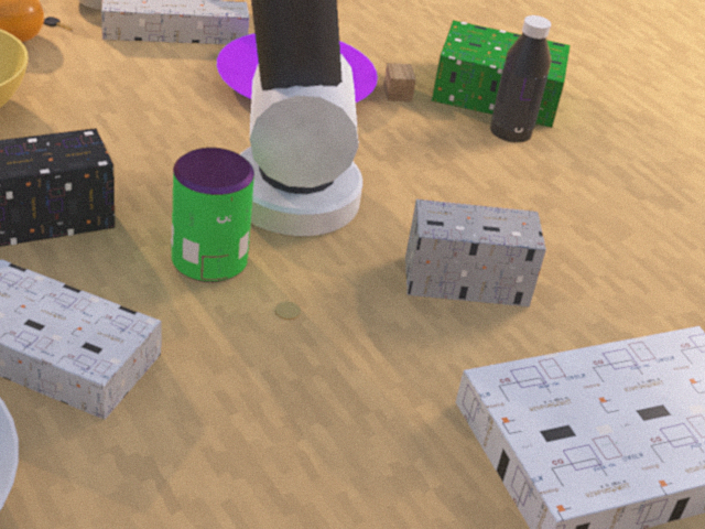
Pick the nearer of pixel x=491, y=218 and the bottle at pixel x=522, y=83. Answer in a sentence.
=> It's pixel x=491, y=218.
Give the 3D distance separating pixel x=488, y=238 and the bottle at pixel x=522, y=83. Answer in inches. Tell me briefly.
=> Best guess: 12 inches.
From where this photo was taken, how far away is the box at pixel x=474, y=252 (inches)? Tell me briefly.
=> Estimated at 41 inches.
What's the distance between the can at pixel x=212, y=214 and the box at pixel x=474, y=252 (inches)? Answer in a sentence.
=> My estimate is 10 inches.
